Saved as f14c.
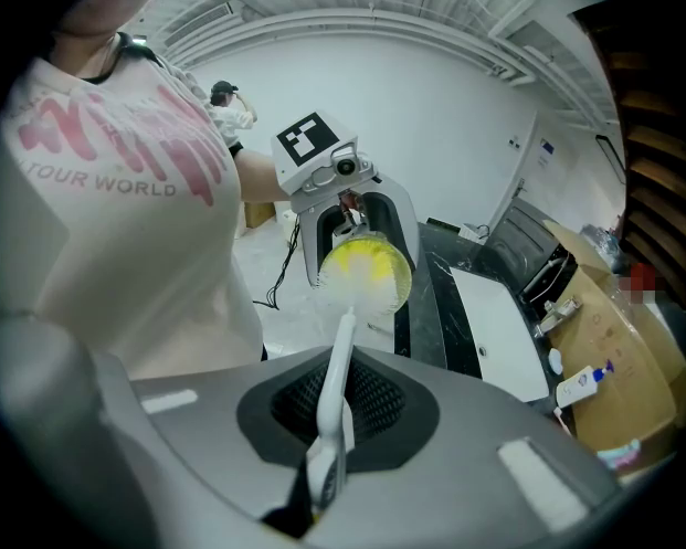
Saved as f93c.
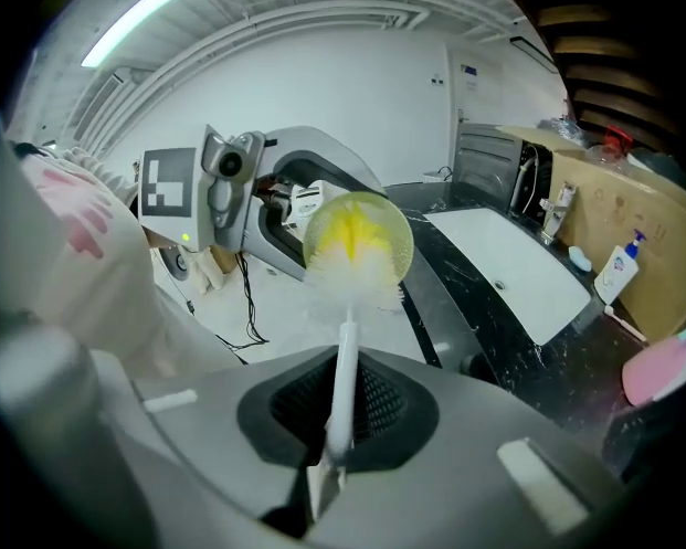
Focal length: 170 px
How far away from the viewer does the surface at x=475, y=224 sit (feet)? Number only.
1.5
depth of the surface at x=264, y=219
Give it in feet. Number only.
0.4
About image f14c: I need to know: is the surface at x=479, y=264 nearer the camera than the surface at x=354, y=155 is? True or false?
False.
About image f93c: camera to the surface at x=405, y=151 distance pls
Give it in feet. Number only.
5.7
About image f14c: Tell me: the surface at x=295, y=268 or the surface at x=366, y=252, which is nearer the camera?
surface at x=366, y=252
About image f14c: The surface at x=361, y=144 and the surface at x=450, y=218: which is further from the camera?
surface at x=450, y=218
